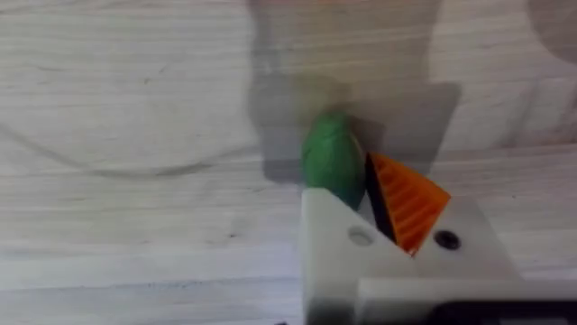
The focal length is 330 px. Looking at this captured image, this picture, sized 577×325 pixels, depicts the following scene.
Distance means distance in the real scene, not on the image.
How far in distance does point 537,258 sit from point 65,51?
0.34 m

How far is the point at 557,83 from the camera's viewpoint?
0.17 meters

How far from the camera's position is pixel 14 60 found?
15.5 cm

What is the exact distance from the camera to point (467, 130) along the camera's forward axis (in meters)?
0.18

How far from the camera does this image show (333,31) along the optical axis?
0.493 ft

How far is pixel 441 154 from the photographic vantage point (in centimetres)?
19.3

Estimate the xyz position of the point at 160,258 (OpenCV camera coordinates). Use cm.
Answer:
(-9.2, 6.8, 24.2)

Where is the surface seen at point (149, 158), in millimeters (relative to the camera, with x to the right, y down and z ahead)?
(-79, -4, 189)

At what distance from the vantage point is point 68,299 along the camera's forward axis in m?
0.27

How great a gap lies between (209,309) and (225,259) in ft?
0.23

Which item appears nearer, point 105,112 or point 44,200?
point 105,112

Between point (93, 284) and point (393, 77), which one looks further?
point (93, 284)

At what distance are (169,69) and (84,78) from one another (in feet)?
0.14

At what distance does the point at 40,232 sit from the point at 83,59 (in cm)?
13.6

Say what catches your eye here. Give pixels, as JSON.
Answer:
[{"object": "vegetable", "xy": [331, 166]}]

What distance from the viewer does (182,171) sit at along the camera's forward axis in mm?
194

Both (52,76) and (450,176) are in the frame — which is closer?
(52,76)

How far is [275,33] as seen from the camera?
0.497 feet
